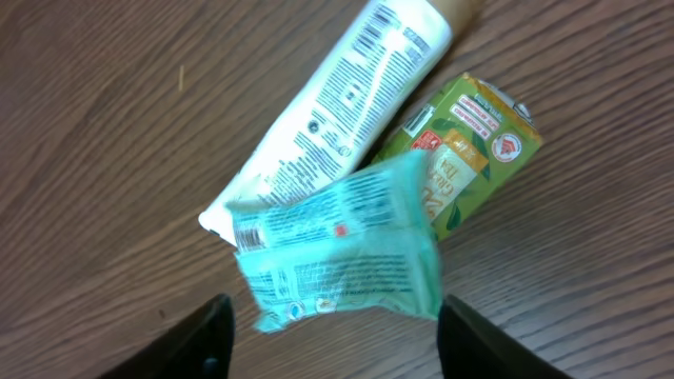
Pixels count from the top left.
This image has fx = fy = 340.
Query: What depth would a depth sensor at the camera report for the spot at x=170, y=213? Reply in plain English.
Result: I'd say 27.0 cm.
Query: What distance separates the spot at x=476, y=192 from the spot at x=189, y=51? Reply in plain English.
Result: It comes to 22.0 cm.
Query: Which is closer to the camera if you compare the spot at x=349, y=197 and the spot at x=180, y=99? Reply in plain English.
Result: It's the spot at x=349, y=197.
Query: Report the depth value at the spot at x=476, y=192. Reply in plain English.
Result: It's about 17.4 cm away.
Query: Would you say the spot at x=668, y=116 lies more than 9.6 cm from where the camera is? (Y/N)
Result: Y
